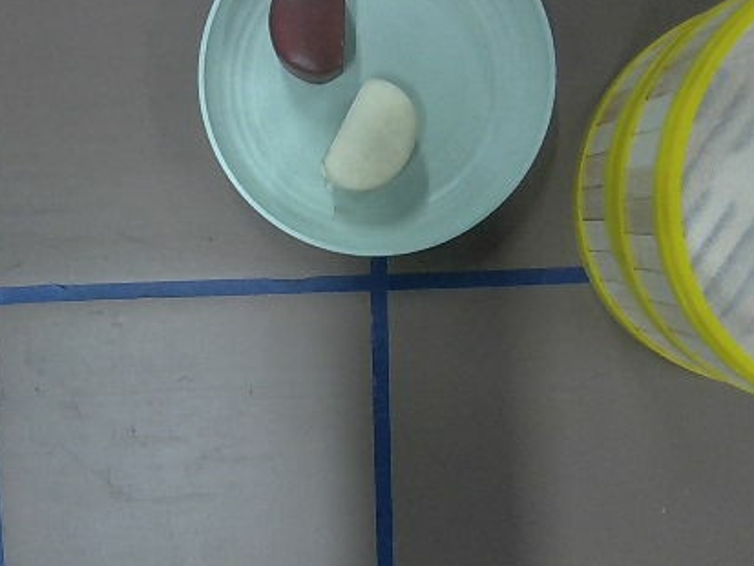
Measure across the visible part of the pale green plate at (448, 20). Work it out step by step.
Real span ~ 19.7 cm
Edge pixels: (199, 74), (554, 74)
Span in the image = 554 - 199 = 355 px
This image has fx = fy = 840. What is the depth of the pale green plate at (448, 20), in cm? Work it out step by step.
Distance = focal length * real span / span in the image = 840 * 19.7 / 355 = 46.6 cm
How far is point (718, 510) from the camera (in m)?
0.514
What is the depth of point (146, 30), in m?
0.495
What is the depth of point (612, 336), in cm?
50.6
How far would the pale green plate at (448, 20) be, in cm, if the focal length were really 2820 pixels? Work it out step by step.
Distance = focal length * real span / span in the image = 2820 * 19.7 / 355 = 156.5 cm
